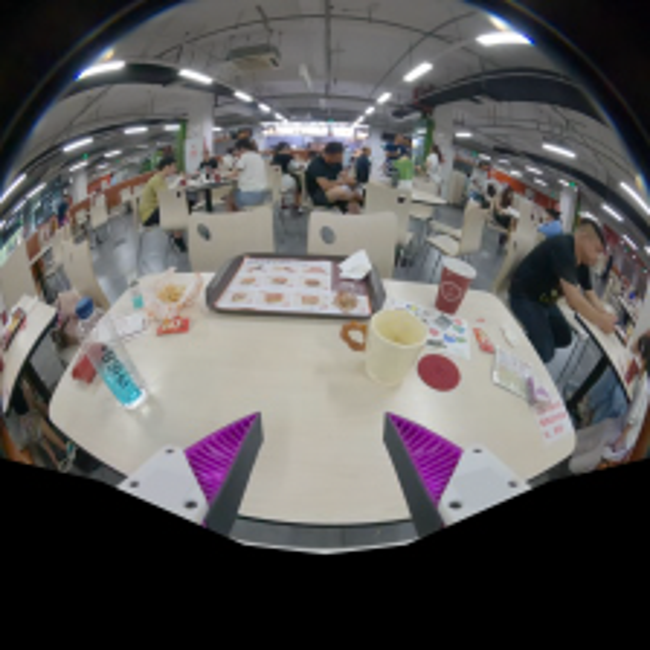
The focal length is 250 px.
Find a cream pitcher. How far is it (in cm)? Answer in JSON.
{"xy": [393, 343], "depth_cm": 34.7}
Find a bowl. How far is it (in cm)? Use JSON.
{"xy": [169, 297], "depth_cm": 51.4}
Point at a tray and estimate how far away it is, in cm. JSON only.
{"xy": [291, 282], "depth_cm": 64.2}
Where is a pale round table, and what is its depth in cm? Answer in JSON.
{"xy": [291, 393], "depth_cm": 39.4}
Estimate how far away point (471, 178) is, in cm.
531.5
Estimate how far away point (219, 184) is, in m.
2.257
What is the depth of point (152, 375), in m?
0.384
